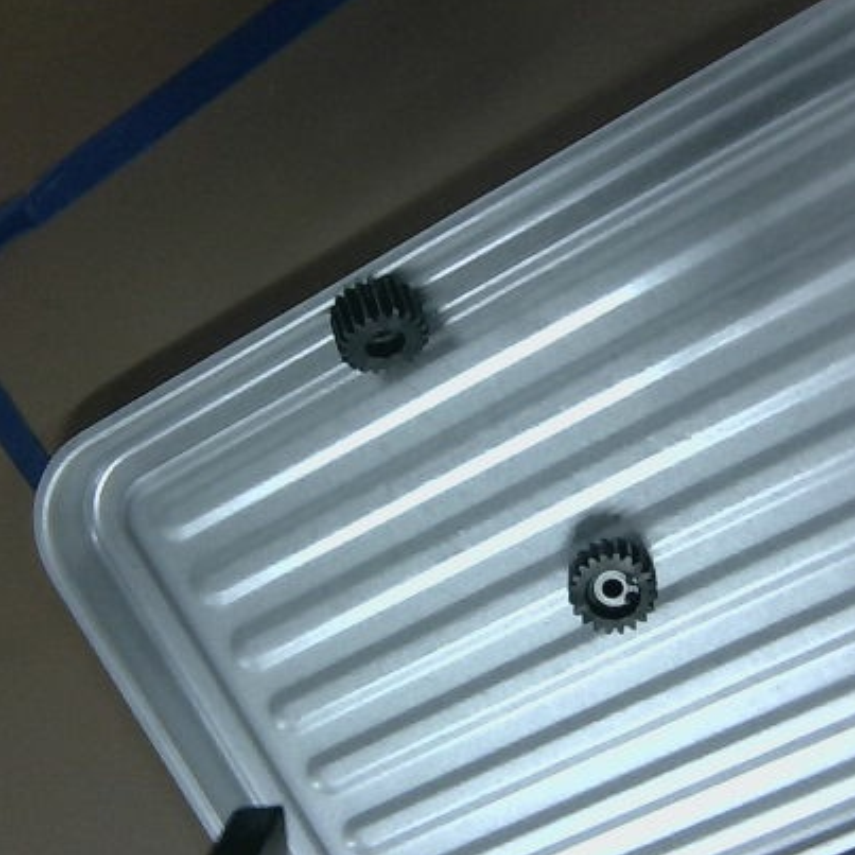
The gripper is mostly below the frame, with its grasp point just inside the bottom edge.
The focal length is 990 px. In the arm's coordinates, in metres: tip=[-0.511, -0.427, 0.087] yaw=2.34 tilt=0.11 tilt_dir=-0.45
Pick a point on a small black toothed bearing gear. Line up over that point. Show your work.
Small black toothed bearing gear: pixel (612, 580)
Where the gripper would land: (592, 643)
Error right in the picture ≈ 0.005 m
Error up in the picture ≈ 0.018 m
Picture right, in the arm's axes = (cos(yaw), sin(yaw)) = (cos(2.34), sin(2.34)) = (-0.696, 0.718)
Picture up, in the arm's axes = (-sin(yaw), cos(yaw)) = (-0.718, -0.696)
Move = error right × picture right + error up × picture up = 0.005 × (-0.696, 0.718) + 0.018 × (-0.718, -0.696) = (-0.016, -0.009) m
Goal = tip + move = (-0.511, -0.427) + (-0.016, -0.009) = (-0.527, -0.436) m
Distance to move = √((-0.016)² + (-0.009)²) = 0.018 m
Lined up to begin with (within 0.02 m)? 0.018 < 0.02, so yes
